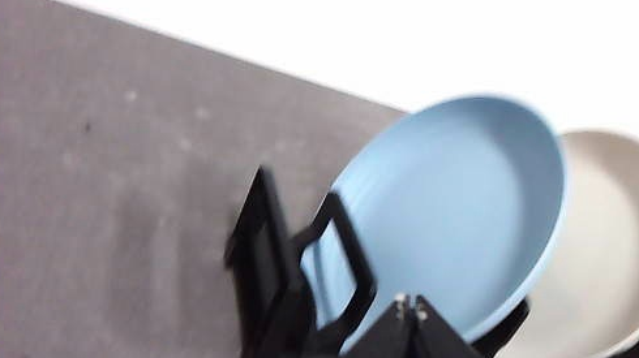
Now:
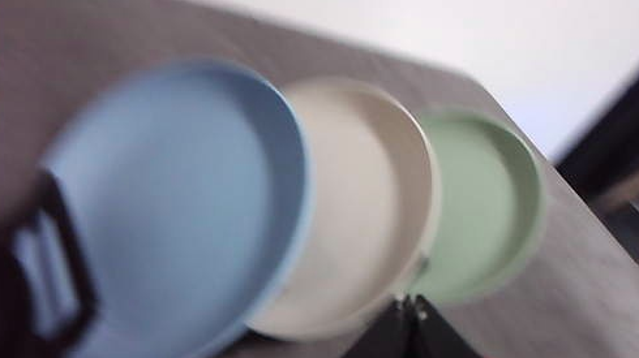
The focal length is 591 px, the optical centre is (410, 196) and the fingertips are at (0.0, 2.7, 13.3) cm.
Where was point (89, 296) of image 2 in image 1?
[368, 284]
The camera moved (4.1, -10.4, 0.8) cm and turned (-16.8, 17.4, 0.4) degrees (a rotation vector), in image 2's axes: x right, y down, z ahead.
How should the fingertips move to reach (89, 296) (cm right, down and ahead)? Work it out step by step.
Same point in image 1: (368, 284)
Lens distortion: small
Corrected for the turn = (368, 284) rotated by (16.8, -17.4, -0.4) degrees = (176, 109)
Parallax in y = 109 − 296 = -187 px
Pixels from centre = 109 − 196 = -87 px
Depth = (focal length × move down − pixels from centre × move ahead) / parallax = (591 × (-10.4) − (-87) × 0.8) / (-187) = (-6146.4 − (-69.6)) / (-187) = -6076.8 / (-187) = 32.5 cm
Right of the camera ≈ -17.5 cm
Down from the camera ≈ 5.5 cm
Offset = (right, down, depth) − fingertips = (-17.5, 5.5, 32.5) − (0.0, 2.7, 13.3) = (-17.5, 2.8, 19.2) cm
If I closed now, would that point be between the fingertips? no
